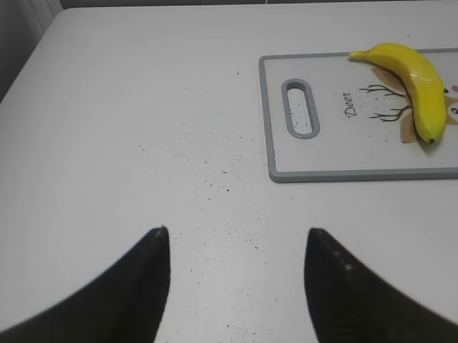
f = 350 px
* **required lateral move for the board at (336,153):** Right
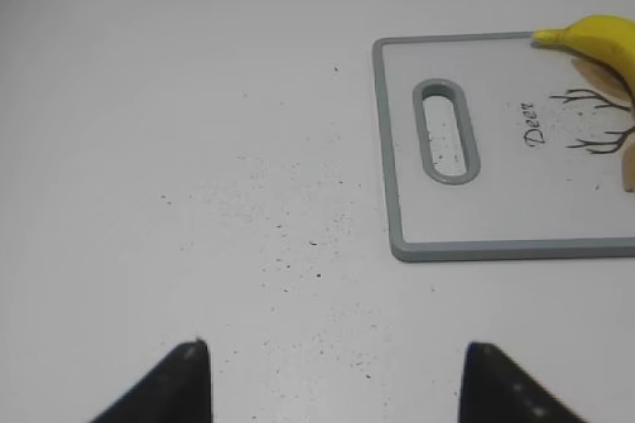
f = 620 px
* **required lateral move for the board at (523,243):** Right
